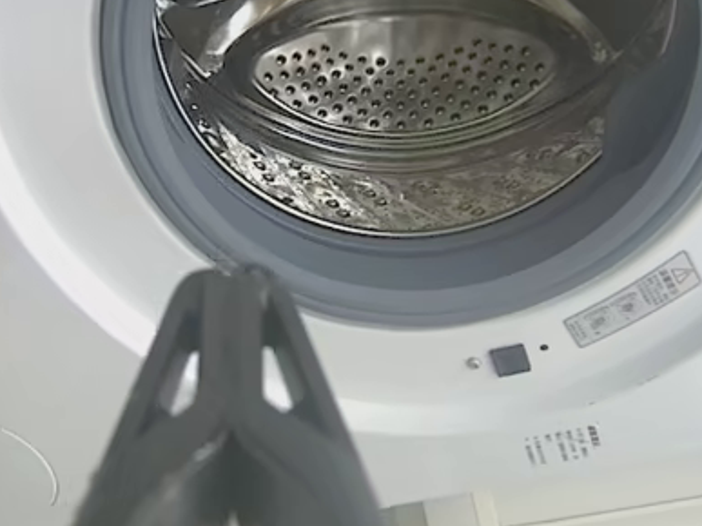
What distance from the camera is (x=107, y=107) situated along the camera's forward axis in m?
0.495

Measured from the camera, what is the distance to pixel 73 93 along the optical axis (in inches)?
19.24

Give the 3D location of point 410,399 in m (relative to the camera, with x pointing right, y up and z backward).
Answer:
(0.038, -0.092, -0.606)

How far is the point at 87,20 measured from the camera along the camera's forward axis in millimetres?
466

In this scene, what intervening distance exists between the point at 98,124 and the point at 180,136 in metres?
0.048

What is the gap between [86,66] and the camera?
0.480 meters

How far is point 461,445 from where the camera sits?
1.986 feet

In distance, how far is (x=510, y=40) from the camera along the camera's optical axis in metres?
0.860

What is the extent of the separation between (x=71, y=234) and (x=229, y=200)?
10.0 cm

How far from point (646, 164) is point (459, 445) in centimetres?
22.1

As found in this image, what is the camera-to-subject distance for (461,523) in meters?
2.174

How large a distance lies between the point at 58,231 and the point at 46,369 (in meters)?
0.107

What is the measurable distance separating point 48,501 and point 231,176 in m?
0.306

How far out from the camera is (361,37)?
859 mm

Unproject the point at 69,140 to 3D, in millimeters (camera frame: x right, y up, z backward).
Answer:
(-165, 71, -504)

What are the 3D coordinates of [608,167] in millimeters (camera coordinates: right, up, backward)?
(148, 56, -532)

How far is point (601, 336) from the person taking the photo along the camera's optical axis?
57.1 cm
